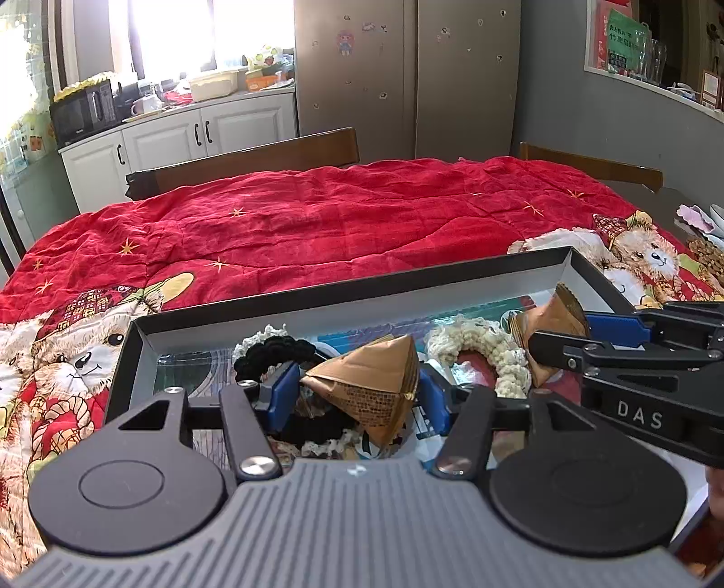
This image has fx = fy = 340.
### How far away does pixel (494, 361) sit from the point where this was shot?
approximately 17.7cm

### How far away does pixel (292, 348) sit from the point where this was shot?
approximately 16.1cm

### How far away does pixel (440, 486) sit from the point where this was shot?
approximately 5.1cm

